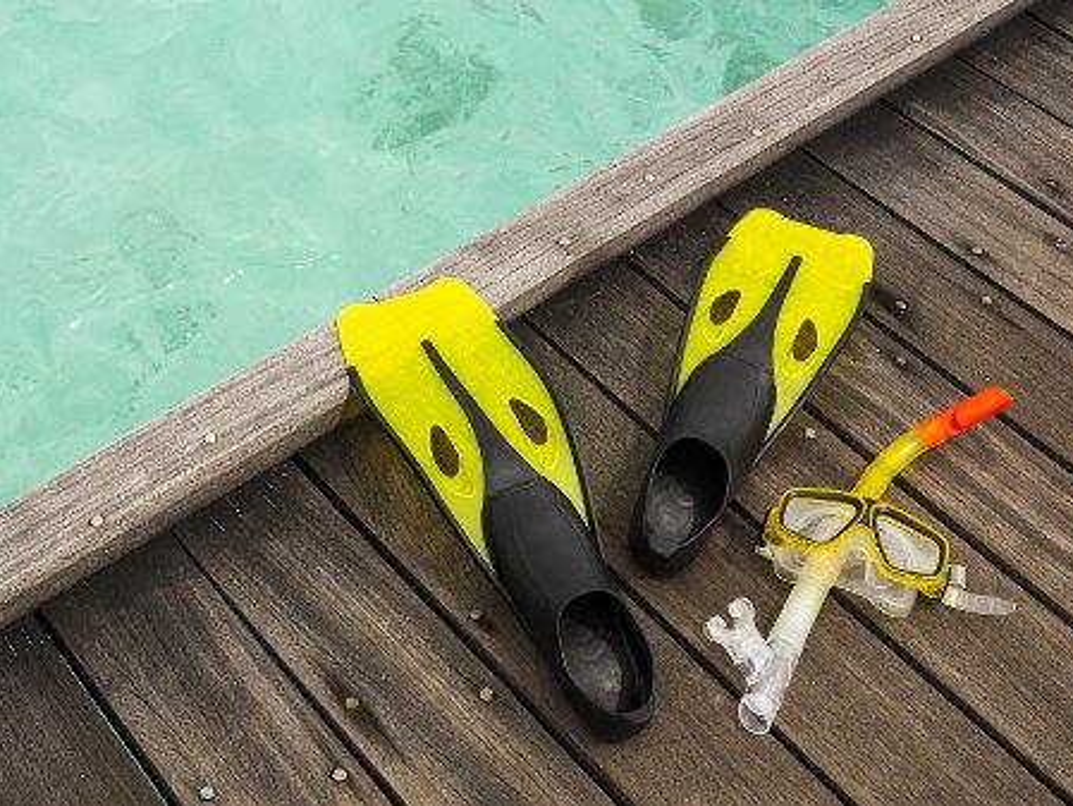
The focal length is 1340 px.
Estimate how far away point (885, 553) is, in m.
1.90
